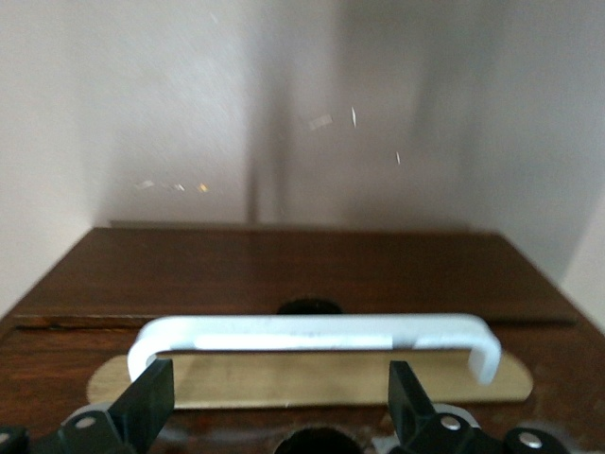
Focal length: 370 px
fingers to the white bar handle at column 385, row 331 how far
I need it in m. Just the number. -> 0.049
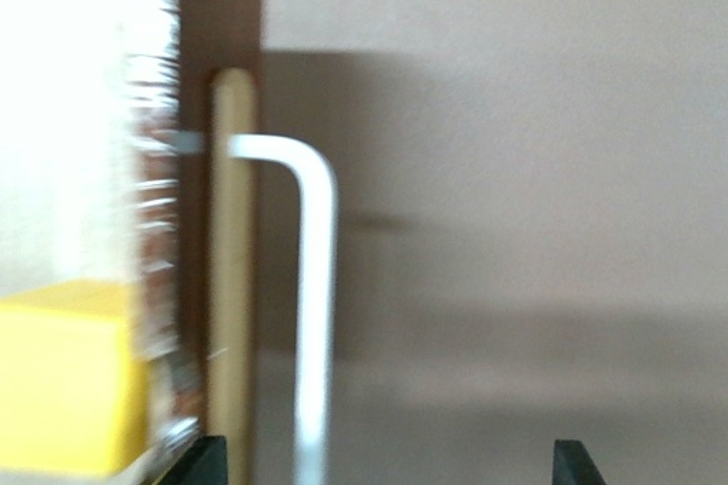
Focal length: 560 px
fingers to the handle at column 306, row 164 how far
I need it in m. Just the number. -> 0.093
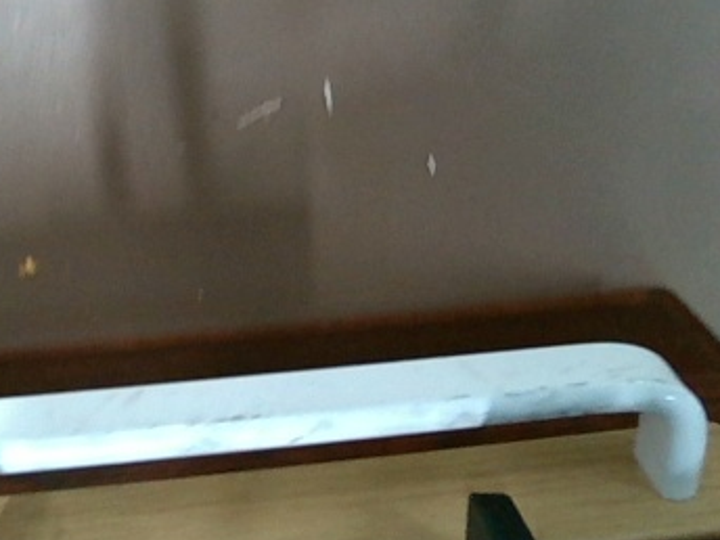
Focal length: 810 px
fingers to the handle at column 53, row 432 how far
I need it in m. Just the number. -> 0.042
